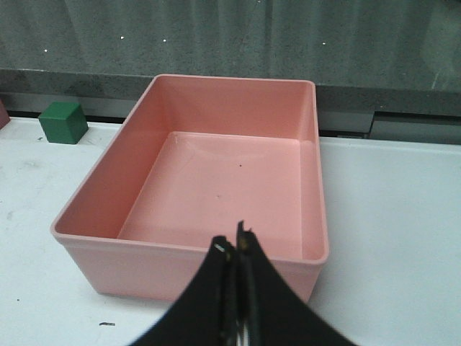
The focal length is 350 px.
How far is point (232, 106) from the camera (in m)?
0.556
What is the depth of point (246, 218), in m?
0.452
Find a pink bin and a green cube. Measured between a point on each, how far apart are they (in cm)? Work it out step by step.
Pink bin: at (212, 153), depth ≈ 55.4 cm
Green cube: at (63, 122), depth ≈ 55.8 cm
Difference across the image ≈ 23.8 cm
Depth difference = 55.8 − 55.4 = 0.4 cm
Total distance = √(difference across the image² + depth difference²) = √(23.8² + 0.4²) = 23.8 cm
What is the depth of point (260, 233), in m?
0.432
